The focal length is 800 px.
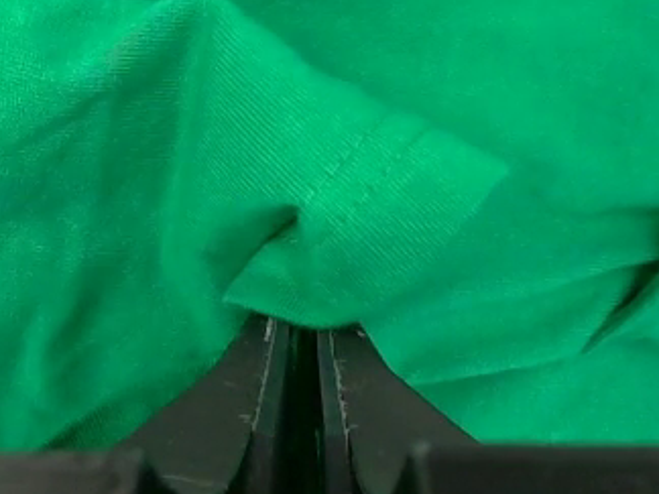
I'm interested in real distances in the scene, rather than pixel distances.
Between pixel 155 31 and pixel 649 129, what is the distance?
9.2cm

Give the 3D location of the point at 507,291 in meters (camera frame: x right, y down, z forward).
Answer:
(0.033, 0.008, 0.153)

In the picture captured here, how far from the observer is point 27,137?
0.13 meters

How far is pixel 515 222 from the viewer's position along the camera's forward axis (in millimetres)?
151

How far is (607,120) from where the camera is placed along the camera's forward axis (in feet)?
0.49

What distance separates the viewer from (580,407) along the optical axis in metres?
0.17

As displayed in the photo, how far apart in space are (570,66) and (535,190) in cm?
2.3

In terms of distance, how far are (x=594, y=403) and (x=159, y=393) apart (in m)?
0.09

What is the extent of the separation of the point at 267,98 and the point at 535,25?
53mm

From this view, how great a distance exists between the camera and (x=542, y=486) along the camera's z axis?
33 mm

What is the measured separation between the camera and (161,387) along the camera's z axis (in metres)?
0.14

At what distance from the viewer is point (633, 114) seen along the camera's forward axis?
149 millimetres

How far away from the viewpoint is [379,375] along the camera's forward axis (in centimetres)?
10.4

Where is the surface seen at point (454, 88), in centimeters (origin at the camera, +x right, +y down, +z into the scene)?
(2.3, -2.9, 14.6)

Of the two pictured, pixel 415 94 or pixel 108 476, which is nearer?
pixel 108 476

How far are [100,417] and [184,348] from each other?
2.0 centimetres

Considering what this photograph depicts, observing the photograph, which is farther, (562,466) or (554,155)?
(554,155)

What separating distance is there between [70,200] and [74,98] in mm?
19

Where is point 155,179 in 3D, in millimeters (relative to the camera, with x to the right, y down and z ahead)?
(-30, -12, 137)

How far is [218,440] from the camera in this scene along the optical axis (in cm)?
8.4
